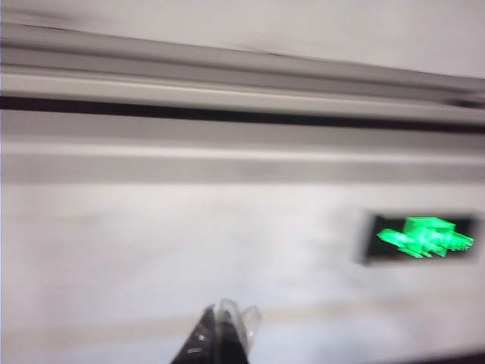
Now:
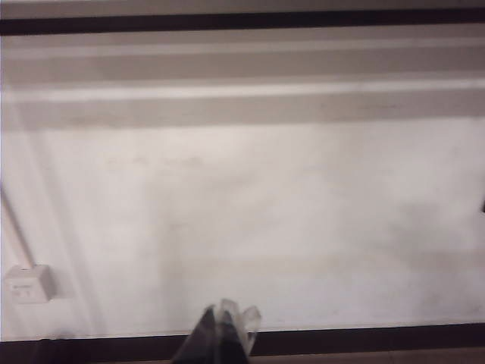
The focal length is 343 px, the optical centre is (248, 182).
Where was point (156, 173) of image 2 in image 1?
[46, 232]
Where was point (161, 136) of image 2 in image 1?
[56, 193]
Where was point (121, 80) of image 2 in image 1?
[14, 134]
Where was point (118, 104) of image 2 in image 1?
[8, 159]
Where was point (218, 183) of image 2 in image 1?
[117, 242]
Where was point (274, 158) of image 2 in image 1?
[178, 218]
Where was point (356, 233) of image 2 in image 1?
[256, 289]
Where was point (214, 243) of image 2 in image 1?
[109, 306]
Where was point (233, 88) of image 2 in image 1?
[137, 150]
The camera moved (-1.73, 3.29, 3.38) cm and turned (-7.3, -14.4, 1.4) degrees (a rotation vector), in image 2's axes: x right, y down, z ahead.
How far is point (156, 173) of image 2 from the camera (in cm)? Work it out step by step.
In image 1: (46, 232)
Lens distortion: small
With the camera's turn undone = (46, 232) rotated by (7.3, 14.4, -1.4) degrees = (151, 188)
Disparity in y = 188 - 173 = 15 px
Pixels from centre = 188 - 182 = 6 px
Depth = (focal length × move down - pixels from centre × move ahead) / disparity = (343 × 3.29 - 6 × 3.38) / 15 = (1128.47 - 20.28) / 15 = 1108.19 / 15 = 73.9 cm
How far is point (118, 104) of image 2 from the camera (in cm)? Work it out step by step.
In image 1: (8, 159)
Lens distortion: small
With the camera's turn undone = (8, 159) rotated by (7.3, 14.4, -1.4) degrees = (116, 124)
Disparity in y = 124 - 104 = 20 px
Pixels from centre = 124 - 182 = -58 px
Depth = (focal length × move down - pixels from centre × move ahead) / disparity = (343 × 3.29 - (-58) × 3.38) / 20 = (1128.47 - (-196.04)) / 20 = 1324.51 / 20 = 66.2 cm
